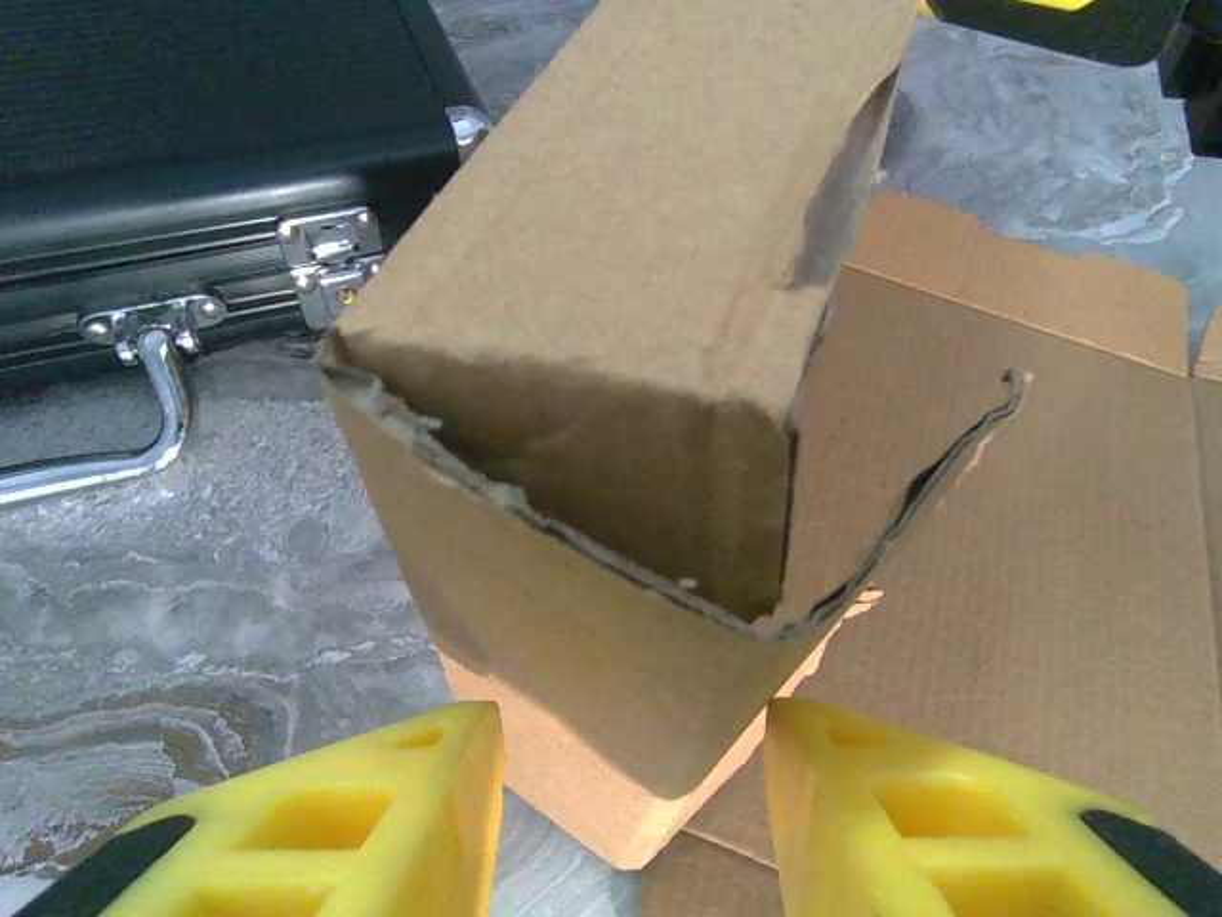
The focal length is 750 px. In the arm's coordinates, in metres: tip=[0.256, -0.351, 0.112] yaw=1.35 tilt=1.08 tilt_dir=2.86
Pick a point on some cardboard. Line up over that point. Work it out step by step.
Cardboard: at (1041, 635)
Spot straight below the gripper: (583, 858)
Gap right in the image ≈ 0.126 m
Gap up in the image ≈ 0.058 m
Image right, in the arm's axes = (cos(yaw), sin(yaw)) = (cos(1.35), sin(1.35)) = (0.219, 0.976)
Image up, in the arm's axes = (-sin(yaw), cos(yaw)) = (-0.976, 0.219)
Move = gap right × image right + gap up × image up = 0.126 × (0.219, 0.976) + 0.058 × (-0.976, 0.219) = (-0.029, 0.136) m
Target = tip + move = (0.256, -0.351) + (-0.029, 0.136) = (0.227, -0.215) m
Distance to move = √((-0.029)² + 0.136²) = 0.139 m
Already lined up (within 0.02 m)? 0.139 ≥ 0.02, so no
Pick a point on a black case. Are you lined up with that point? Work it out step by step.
Black case: at (218, 163)
Spot straight below the gripper: (583, 858)
Gap right in the image ≈ -0.103 m
Gap up in the image ≈ 0.146 m
Image right, in the arm's axes = (cos(yaw), sin(yaw)) = (cos(1.35), sin(1.35)) = (0.219, 0.976)
Image up, in the arm's axes = (-sin(yaw), cos(yaw)) = (-0.976, 0.219)
Move = gap right × image right + gap up × image up = -0.103 × (0.219, 0.976) + 0.146 × (-0.976, 0.219) = (-0.165, -0.069) m
Target = tip + move = (0.256, -0.351) + (-0.165, -0.069) = (0.091, -0.420) m
Distance to move = √((-0.165)² + (-0.069)²) = 0.179 m
Lined up (within 0.02 m)? 0.179 ≥ 0.02, so no
